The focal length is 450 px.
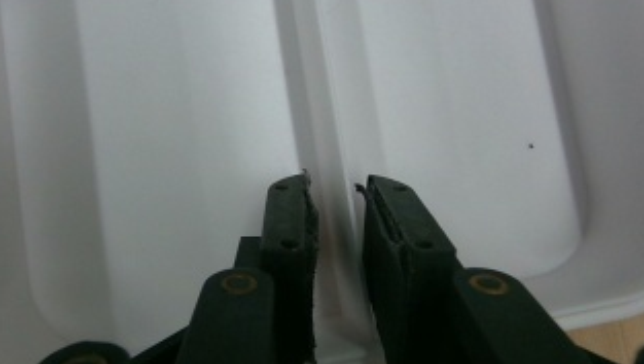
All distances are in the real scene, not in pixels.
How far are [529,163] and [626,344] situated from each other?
0.180 m

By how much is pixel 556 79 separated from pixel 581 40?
0.011 meters

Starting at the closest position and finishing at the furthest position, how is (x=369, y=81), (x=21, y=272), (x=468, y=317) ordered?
1. (x=468, y=317)
2. (x=21, y=272)
3. (x=369, y=81)

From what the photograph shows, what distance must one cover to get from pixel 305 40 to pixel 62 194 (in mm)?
71

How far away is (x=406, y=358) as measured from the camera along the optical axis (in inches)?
2.91

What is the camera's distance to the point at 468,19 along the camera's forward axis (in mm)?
126

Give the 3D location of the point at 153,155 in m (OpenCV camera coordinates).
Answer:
(-0.041, -0.007, 0.107)

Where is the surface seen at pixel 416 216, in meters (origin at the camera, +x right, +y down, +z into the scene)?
(0.016, 0.006, 0.078)

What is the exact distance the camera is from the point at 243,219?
9.6 centimetres

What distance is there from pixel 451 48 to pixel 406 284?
7.8 centimetres

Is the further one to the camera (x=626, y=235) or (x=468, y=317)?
(x=626, y=235)

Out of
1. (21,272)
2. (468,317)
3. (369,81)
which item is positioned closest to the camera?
(468,317)

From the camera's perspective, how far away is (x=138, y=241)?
105 mm

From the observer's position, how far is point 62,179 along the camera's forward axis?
0.339ft

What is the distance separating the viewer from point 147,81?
0.357 feet

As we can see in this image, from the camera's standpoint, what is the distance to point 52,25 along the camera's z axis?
106 mm

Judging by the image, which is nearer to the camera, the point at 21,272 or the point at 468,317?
the point at 468,317

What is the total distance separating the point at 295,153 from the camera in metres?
0.100

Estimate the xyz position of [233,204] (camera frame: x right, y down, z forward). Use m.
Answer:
(-0.020, 0.005, 0.101)

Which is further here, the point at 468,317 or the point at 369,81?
the point at 369,81

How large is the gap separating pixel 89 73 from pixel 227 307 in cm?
7.7

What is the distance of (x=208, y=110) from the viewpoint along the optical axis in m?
0.111

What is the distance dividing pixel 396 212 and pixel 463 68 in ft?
0.207
